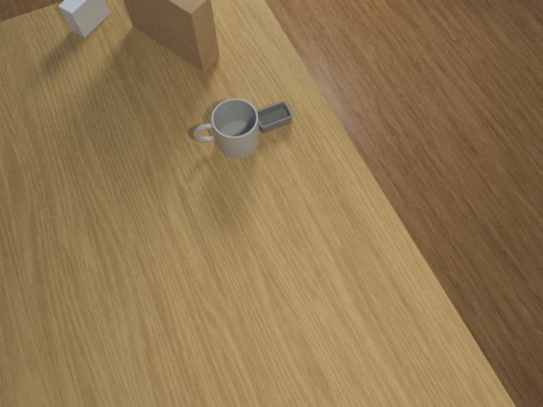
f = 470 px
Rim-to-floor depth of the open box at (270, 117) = 1.8 cm
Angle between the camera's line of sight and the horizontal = 67°
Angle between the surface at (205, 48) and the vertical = 0°
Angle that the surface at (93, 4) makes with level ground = 90°
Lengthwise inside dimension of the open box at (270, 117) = 6.3 cm
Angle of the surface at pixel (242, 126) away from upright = 90°
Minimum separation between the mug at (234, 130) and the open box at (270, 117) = 0.6 cm
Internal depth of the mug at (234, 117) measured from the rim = 7.1 cm
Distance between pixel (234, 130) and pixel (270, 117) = 8.1 cm
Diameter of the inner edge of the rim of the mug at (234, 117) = 8.1 cm
